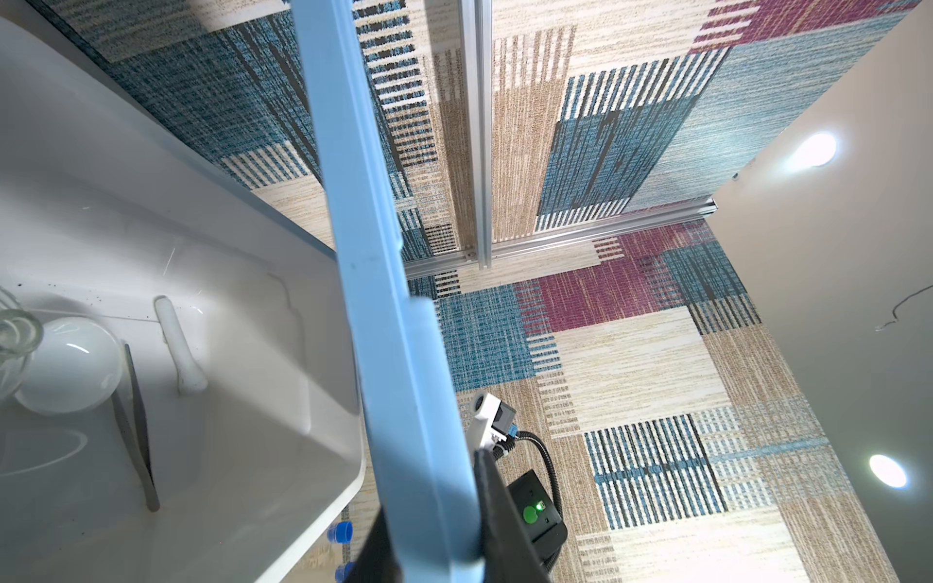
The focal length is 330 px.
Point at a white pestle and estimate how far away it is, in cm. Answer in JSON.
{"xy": [176, 348], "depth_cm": 32.8}
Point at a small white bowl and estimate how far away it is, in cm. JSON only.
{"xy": [71, 368], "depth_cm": 24.2}
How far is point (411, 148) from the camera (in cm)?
52.4
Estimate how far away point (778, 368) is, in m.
0.68
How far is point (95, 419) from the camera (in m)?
0.26
